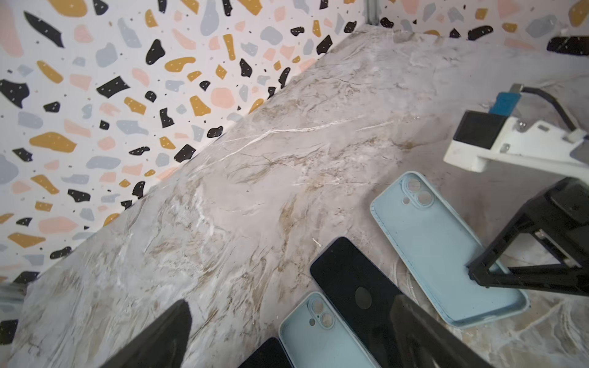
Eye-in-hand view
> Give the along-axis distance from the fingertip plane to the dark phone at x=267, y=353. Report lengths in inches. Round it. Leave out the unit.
3
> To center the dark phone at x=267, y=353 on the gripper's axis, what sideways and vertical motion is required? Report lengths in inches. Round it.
1 left, 8 down
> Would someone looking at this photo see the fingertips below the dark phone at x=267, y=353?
no
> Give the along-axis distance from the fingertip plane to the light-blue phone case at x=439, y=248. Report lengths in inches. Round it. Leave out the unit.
4
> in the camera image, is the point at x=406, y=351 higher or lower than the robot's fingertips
lower
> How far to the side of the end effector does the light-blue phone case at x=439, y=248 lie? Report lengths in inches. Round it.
6 right
